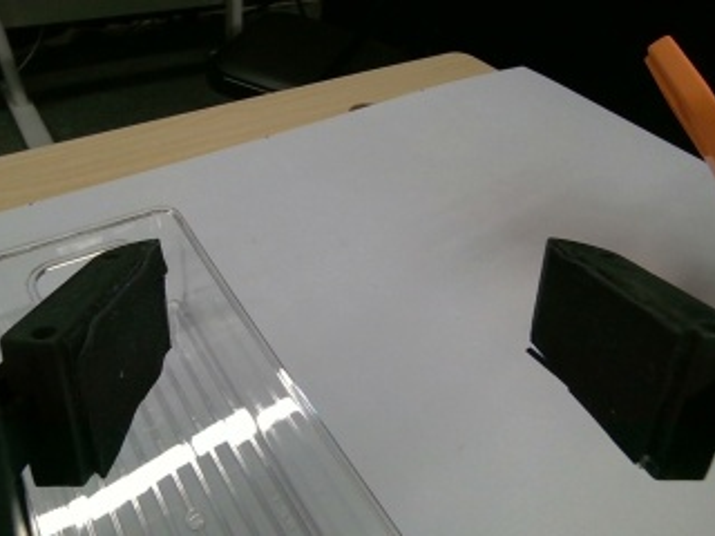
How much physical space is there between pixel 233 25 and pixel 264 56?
30.22 inches

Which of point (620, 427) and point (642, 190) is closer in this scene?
point (620, 427)

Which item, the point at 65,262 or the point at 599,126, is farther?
the point at 599,126

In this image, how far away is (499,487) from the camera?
0.834 ft

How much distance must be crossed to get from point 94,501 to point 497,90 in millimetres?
559

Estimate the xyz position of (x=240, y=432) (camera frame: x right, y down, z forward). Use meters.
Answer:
(-0.061, 0.085, 0.247)

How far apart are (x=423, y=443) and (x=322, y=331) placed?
0.09 metres

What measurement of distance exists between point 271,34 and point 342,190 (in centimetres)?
86.4

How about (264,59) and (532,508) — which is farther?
(264,59)

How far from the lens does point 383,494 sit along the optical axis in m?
0.24

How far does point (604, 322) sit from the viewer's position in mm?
87

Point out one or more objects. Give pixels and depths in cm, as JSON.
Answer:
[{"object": "case", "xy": [711, 135], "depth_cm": 26.4}, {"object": "tray", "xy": [217, 427], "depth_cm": 24.6}]

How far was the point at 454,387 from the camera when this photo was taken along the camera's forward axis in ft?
0.95

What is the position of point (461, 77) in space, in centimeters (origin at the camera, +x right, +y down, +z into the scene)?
(13.3, -24.7, 63.8)

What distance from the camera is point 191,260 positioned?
23.7cm

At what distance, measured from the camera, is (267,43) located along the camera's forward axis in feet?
3.48

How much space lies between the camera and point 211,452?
23.7 cm

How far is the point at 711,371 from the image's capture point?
0.07 m
